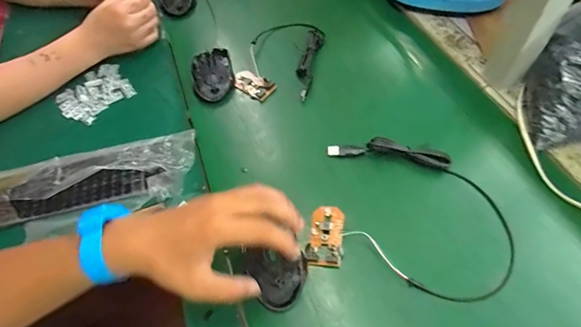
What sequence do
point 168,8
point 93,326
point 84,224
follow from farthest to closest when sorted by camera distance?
point 93,326 > point 168,8 > point 84,224

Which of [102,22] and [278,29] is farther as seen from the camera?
[278,29]

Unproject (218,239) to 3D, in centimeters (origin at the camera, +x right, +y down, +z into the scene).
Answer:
(-5.8, 6.1, 28.3)

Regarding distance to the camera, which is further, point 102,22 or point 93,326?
point 93,326

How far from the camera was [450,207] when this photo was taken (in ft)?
1.371

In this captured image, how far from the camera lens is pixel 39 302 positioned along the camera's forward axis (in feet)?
1.037

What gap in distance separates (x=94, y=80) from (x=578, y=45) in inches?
26.45

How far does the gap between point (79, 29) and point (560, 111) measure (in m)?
0.679

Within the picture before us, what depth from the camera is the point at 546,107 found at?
0.430 meters

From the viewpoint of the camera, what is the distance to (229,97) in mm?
537

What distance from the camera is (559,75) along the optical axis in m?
0.426

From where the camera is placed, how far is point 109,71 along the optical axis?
577 millimetres

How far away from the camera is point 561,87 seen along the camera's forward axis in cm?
42.7

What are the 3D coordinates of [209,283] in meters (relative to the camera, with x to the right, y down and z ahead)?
(-0.066, 0.098, 0.289)

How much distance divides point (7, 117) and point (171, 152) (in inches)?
11.87

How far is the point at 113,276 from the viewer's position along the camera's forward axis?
29.1cm

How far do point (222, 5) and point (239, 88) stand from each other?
0.257 meters

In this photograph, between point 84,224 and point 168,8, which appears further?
point 168,8

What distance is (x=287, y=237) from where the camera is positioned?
304 mm

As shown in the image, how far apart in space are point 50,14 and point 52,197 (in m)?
0.461

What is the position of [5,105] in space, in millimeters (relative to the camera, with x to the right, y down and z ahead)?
(-443, -90, 549)

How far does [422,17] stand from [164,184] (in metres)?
0.501

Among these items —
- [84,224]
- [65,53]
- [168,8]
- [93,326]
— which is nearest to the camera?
[84,224]
